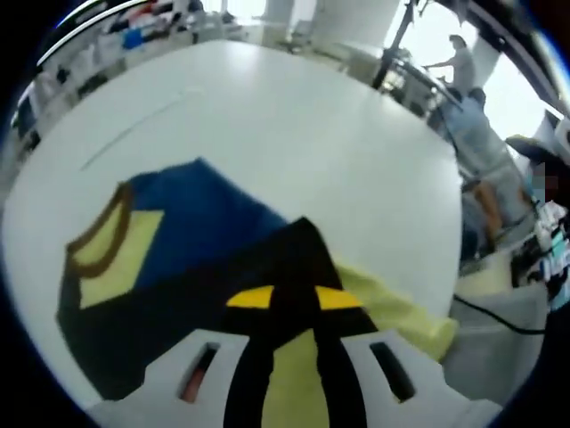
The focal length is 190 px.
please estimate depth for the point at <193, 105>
~27.0 cm

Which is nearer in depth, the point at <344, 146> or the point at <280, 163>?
The point at <280, 163>

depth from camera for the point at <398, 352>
~4.5 cm

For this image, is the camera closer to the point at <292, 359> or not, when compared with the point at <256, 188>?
Yep

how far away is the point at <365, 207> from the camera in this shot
~21.7 cm

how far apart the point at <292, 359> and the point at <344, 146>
~27.6 cm

